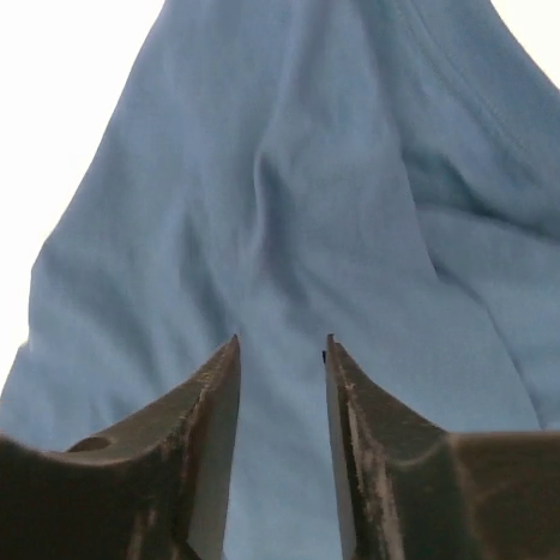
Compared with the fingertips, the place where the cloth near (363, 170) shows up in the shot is higher.
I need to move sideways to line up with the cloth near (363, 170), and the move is 3.1 cm right.
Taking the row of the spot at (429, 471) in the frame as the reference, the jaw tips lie above it.
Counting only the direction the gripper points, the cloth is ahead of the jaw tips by 7.3 cm.
